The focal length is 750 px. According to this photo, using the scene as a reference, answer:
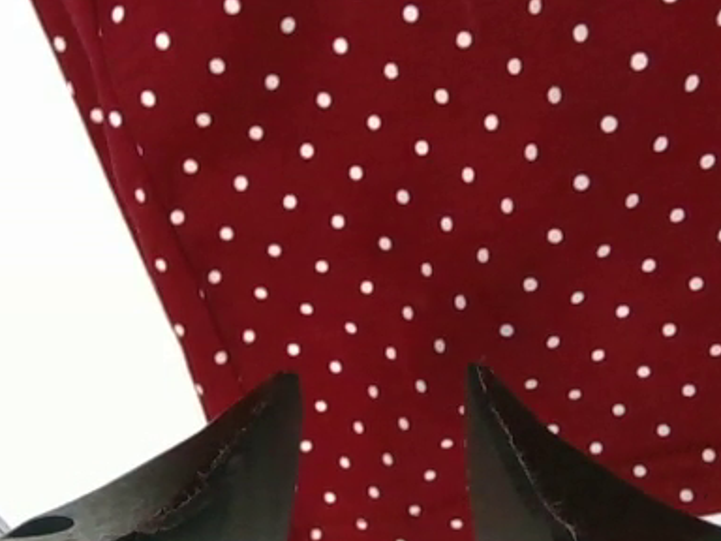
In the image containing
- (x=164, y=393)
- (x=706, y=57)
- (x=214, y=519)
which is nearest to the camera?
(x=214, y=519)

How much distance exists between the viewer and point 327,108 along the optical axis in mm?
165

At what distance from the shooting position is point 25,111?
20.1 centimetres

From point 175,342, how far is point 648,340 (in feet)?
0.433

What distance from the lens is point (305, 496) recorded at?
8.12 inches

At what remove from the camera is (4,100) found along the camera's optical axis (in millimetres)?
202

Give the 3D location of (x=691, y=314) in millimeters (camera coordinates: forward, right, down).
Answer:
(159, 73, 10)

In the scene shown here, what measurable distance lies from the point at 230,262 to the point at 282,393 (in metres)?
0.068

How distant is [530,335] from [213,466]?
0.099 meters

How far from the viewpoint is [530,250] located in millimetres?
164

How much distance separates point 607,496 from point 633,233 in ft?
0.288

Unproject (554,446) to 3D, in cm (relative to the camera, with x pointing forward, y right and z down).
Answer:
(9.9, 2.6, 2.4)

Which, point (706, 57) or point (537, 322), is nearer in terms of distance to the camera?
point (706, 57)

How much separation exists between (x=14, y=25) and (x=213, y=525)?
0.157 metres

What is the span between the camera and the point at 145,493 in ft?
0.284

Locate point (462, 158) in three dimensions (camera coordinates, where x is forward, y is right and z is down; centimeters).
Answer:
(15.9, 2.2, -2.4)

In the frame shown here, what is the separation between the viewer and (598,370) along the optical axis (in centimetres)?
17.1

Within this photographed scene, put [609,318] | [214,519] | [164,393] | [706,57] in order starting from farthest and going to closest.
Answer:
[164,393] → [609,318] → [706,57] → [214,519]

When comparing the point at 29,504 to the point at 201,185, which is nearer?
the point at 201,185

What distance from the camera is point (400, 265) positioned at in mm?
177

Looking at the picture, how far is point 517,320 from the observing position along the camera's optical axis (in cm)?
17.2

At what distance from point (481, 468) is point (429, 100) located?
0.262 ft

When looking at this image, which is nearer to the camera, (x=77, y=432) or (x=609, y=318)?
(x=609, y=318)
